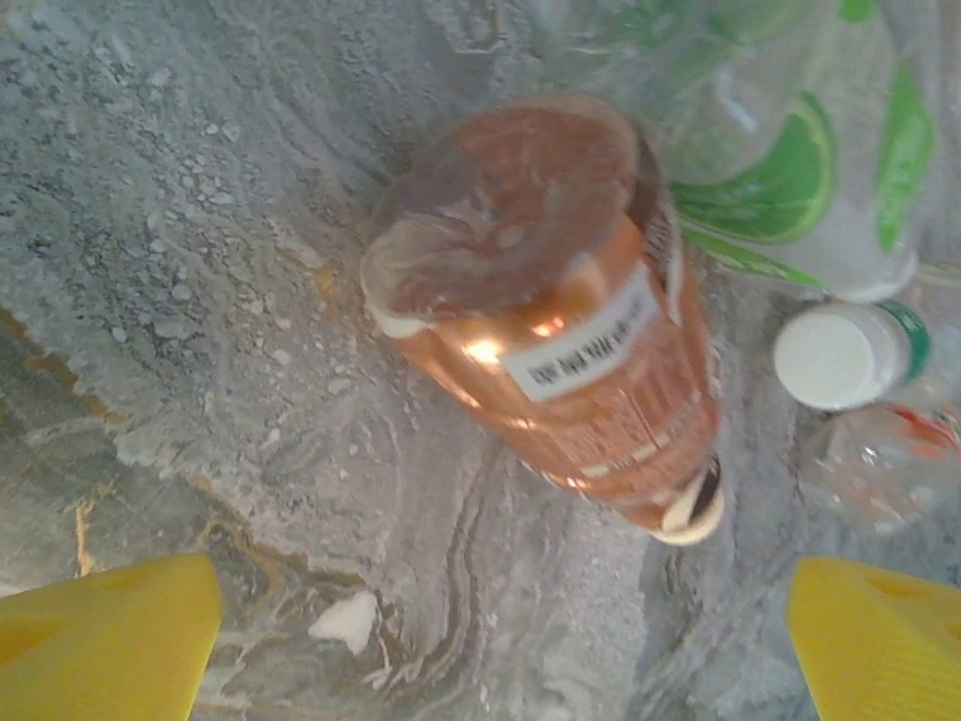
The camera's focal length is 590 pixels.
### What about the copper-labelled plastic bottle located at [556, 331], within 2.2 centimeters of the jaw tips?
No

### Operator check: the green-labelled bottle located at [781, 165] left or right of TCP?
Right

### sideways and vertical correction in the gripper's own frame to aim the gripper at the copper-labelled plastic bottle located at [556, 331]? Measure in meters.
Right 0.009 meters and up 0.036 meters

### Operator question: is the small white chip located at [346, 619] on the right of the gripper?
No

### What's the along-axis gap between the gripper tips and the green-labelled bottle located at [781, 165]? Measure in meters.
0.061 meters

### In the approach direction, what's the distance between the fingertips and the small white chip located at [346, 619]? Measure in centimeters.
4.8 centimeters

